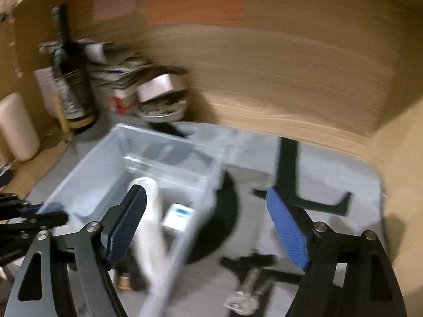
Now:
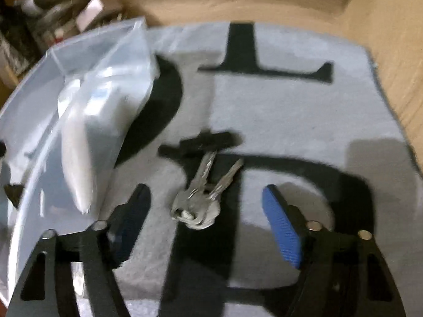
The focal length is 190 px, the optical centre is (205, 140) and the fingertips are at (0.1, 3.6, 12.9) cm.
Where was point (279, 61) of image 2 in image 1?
[313, 192]
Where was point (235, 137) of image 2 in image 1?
[274, 259]
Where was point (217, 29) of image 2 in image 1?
[268, 144]
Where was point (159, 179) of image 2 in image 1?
[219, 282]
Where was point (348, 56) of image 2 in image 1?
[365, 186]
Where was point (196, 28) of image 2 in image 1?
[251, 137]
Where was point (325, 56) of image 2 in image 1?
[348, 187]
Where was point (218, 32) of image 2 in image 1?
[269, 149]
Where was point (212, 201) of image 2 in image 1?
[254, 299]
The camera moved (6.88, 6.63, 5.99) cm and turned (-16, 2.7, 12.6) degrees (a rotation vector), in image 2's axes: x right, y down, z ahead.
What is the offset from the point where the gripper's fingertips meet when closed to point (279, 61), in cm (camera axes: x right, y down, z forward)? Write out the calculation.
Same point in image 1: (313, 192)
Lens distortion: too large to triangulate
Estimated depth ≈ 20.7 cm
Right of the camera ≈ 9.0 cm
Down from the camera ≈ -9.7 cm
Offset = (right, down, depth) - fingertips = (9.0, -9.7, 20.7) - (0.1, 3.6, 12.9) = (8.9, -13.3, 7.8) cm
Between the fingers? no
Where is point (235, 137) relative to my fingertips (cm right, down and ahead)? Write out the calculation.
Same point in image 1: (274, 259)
Lens distortion: too large to triangulate
Estimated depth ≈ 15.3 cm
Right of the camera = (x - centre x) · depth / focal length = (235 - 205) · 15.3 / 190 = 2.4 cm
Down from the camera = (y - centre y) · depth / focal length = (137 - 140) · 15.3 / 190 = -0.2 cm
Offset = (right, down, depth) - fingertips = (2.4, -0.2, 15.3) - (0.1, 3.6, 12.9) = (2.3, -3.8, 2.4) cm
Between the fingers? no
